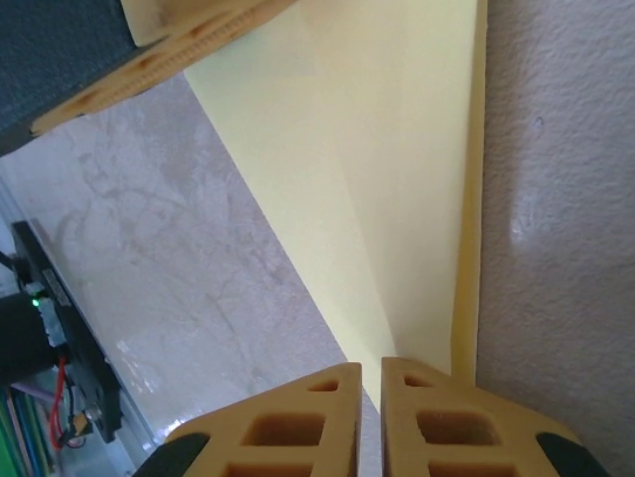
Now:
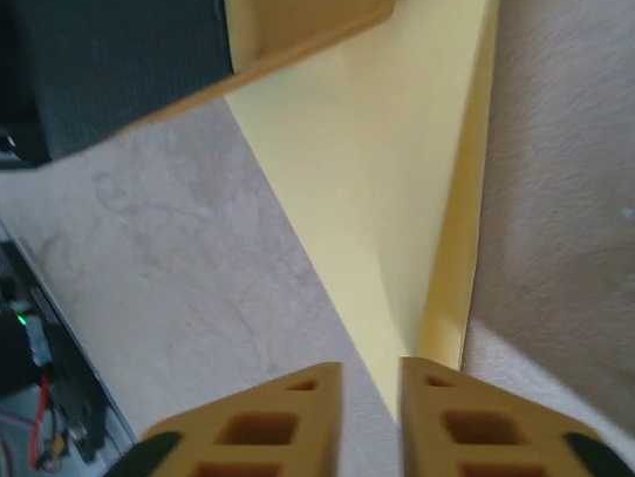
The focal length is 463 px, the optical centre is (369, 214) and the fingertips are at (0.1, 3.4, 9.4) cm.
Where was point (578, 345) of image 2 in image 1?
[599, 385]
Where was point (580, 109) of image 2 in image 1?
[604, 61]
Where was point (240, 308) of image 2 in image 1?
[220, 304]
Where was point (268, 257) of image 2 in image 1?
[242, 250]
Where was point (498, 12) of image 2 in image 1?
out of view
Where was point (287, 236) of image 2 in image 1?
[258, 227]
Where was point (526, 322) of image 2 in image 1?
[531, 350]
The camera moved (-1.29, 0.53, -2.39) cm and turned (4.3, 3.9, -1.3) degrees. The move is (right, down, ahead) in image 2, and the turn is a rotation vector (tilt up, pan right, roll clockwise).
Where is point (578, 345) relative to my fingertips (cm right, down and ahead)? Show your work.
Same point in image 1: (599, 385)
Lens distortion: small
Corrected for the turn = (599, 385) rotated by (-4.3, -3.9, 1.3) degrees = (563, 425)
Disparity in y = 425 - 345 = 80 px
Pixels from centre = 425 - 214 = 211 px
Depth = (focal length × move down - pixels from centre × move ahead) / disparity = (463 × 0.53 - 211 × (-2.39)) / 80 = (245.39 - (-504.29)) / 80 = 749.68 / 80 = 9.4 cm
Right of the camera = (x - centre x) × depth / focal length = (578 - 369) × 9.4 / 463 = 4.2 cm
Down from the camera = (y - centre y) × depth / focal length = (345 - 214) × 9.4 / 463 = 2.7 cm
Offset = (right, down, depth) - fingertips = (4.2, 2.7, 9.4) - (0.1, 3.4, 9.4) = (4.1, -0.7, 0.0) cm
Between the fingers? maybe
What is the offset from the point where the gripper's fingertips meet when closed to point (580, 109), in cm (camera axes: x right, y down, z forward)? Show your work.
Same point in image 1: (604, 61)
Lens distortion: small
Corrected for the turn = (604, 61) rotated by (-4.3, -3.9, 1.3) degrees = (564, 107)
Disparity in x = 564 - 580 = -16 px
Pixels from centre = 564 - 369 = 195 px
Depth = (focal length × move right - pixels from centre × move ahead) / disparity = (463 × (-1.29) - 195 × (-2.39)) / (-16) = (-597.27 - (-466.05)) / (-16) = -131.22 / (-16) = 8.2 cm
Right of the camera = (x - centre x) × depth / focal length = (580 - 369) × 8.2 / 463 = 3.7 cm
Down from the camera = (y - centre y) × depth / focal length = (109 - 214) × 8.2 / 463 = -1.9 cm
Offset = (right, down, depth) - fingertips = (3.7, -1.9, 8.2) - (0.1, 3.4, 9.4) = (3.6, -5.3, -1.2) cm
Between the fingers? no
